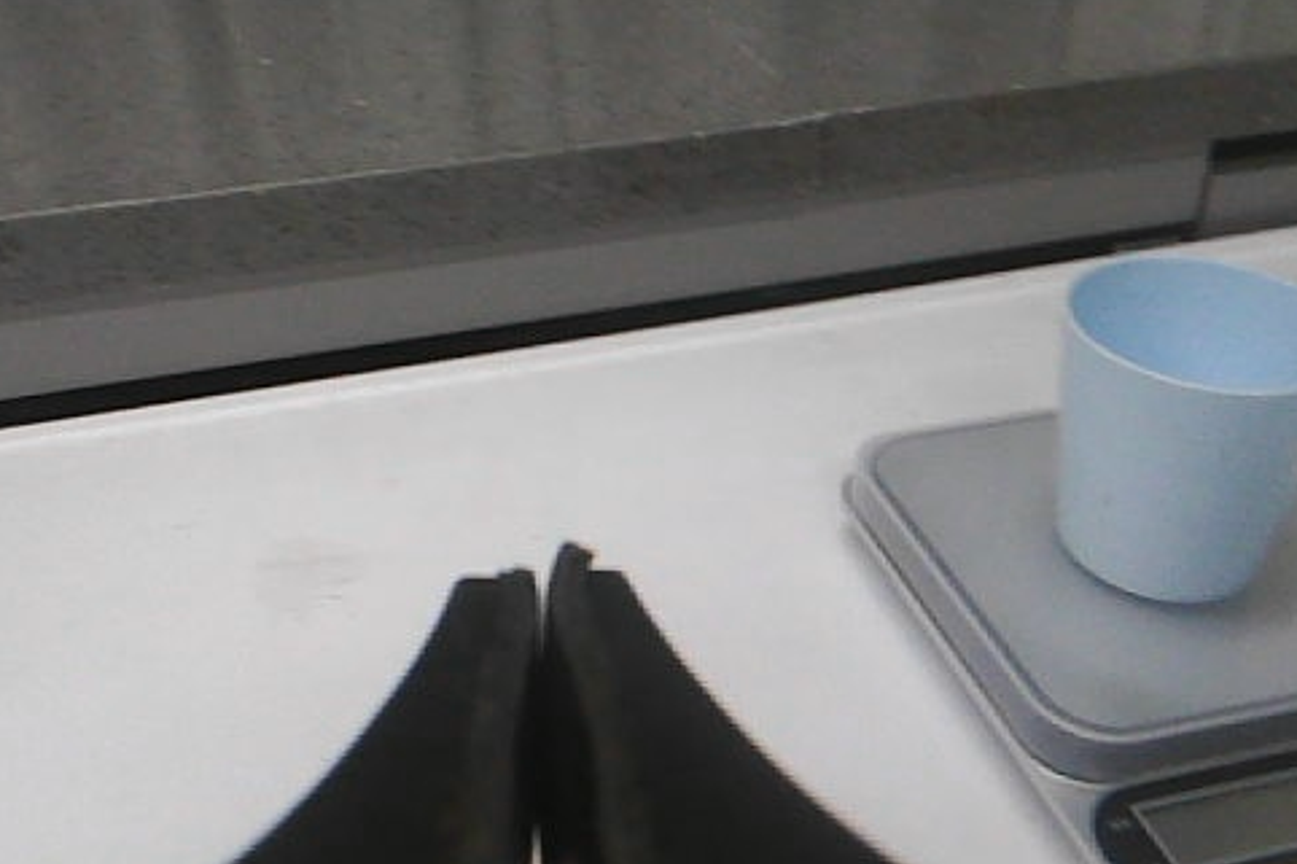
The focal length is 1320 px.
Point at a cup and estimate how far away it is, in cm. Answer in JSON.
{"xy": [1249, 367], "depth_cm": 39.6}
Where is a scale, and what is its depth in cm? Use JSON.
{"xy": [1209, 749], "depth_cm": 36.3}
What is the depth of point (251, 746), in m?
0.409
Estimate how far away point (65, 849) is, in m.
0.378
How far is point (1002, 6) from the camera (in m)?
0.699
